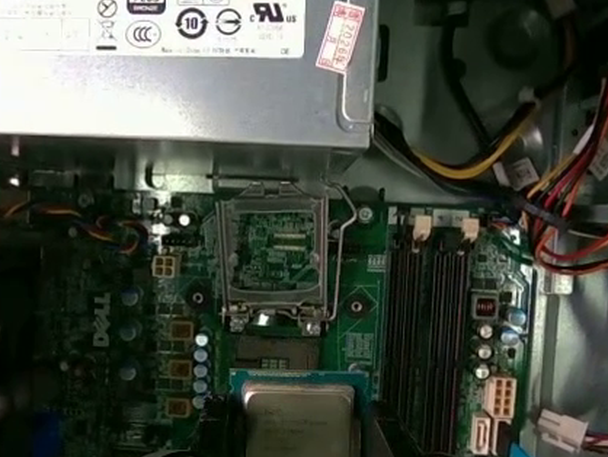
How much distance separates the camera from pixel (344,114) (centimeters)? About 12.8 cm
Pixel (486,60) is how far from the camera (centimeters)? About 27.8 cm
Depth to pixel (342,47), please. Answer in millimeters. About 127 mm
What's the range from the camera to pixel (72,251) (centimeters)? About 27.0 cm
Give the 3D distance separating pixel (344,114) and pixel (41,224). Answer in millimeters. About 180 mm
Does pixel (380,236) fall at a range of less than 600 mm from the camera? Yes
